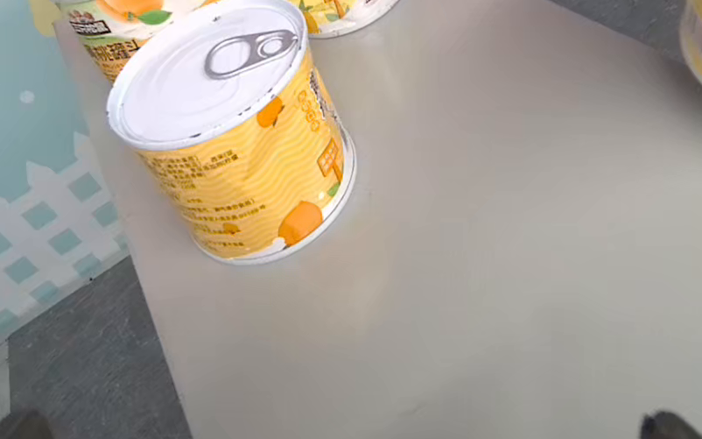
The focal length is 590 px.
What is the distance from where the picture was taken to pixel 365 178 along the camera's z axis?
0.232m

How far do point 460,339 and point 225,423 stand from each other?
0.076 m

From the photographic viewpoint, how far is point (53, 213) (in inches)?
28.52

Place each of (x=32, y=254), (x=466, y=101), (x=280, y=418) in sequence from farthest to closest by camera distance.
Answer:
(x=32, y=254) > (x=466, y=101) > (x=280, y=418)

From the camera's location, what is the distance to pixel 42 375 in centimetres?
69.9

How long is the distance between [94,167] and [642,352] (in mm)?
682

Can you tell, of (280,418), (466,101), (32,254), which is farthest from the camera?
(32,254)

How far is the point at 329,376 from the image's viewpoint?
19.1cm

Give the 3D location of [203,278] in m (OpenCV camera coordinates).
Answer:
(-0.056, 0.019, 0.228)

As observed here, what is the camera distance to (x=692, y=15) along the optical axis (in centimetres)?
17.4

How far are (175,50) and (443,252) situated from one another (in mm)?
120

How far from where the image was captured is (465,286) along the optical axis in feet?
0.636

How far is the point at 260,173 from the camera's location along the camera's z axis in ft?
0.636

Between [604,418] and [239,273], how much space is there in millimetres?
126

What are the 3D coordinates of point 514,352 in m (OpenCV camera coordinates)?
(0.046, 0.034, 0.178)

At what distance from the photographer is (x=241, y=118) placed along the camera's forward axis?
177 millimetres

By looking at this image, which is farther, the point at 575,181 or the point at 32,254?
the point at 32,254

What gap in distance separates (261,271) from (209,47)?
0.260ft

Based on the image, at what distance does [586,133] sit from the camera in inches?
8.37

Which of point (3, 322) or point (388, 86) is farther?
point (3, 322)

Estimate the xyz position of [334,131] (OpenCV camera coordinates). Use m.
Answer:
(-0.006, -0.031, 0.214)

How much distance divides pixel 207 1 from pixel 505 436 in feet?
0.635

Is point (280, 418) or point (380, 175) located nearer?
point (280, 418)
